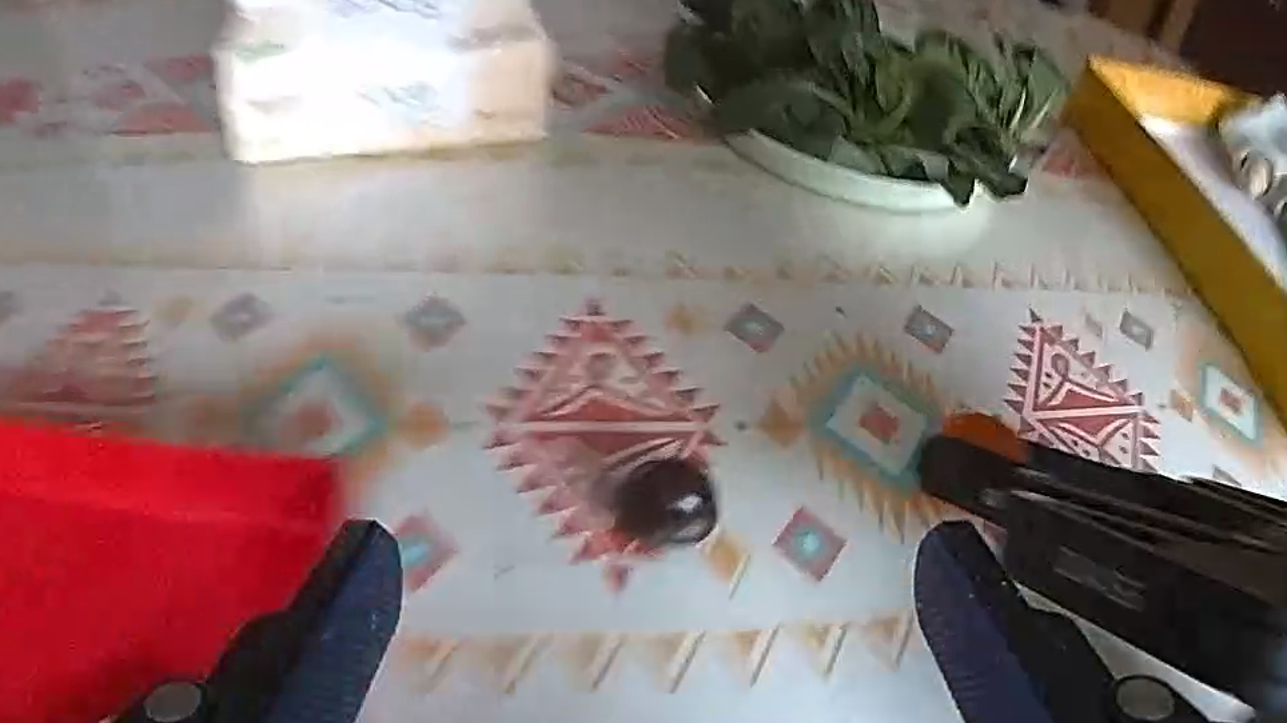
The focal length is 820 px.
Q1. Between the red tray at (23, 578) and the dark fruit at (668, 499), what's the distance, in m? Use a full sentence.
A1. Between the red tray at (23, 578) and the dark fruit at (668, 499), the distance is 0.191 m.

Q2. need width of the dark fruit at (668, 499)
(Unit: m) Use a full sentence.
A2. Side to side, the width of the dark fruit at (668, 499) is about 0.027 m.

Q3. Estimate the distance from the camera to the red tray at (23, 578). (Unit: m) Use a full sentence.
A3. The distance between the camera and the red tray at (23, 578) comes out to 0.174 m.

